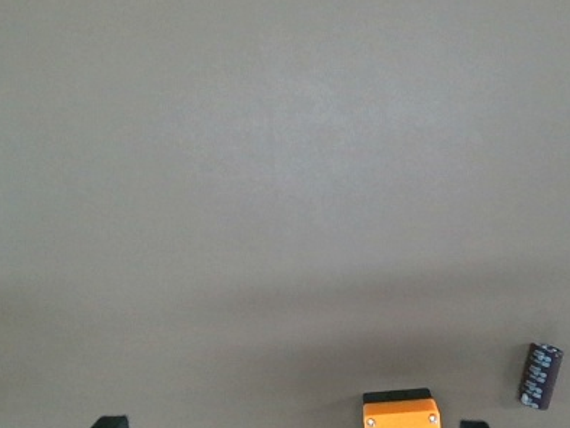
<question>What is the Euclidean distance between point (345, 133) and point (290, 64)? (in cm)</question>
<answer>8.9</answer>
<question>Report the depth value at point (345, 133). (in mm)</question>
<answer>571</answer>
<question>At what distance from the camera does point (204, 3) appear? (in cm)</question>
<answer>58.1</answer>
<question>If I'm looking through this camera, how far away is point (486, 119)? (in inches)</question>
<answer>21.8</answer>
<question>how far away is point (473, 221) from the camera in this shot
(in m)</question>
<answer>0.560</answer>
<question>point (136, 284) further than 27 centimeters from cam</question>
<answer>yes</answer>
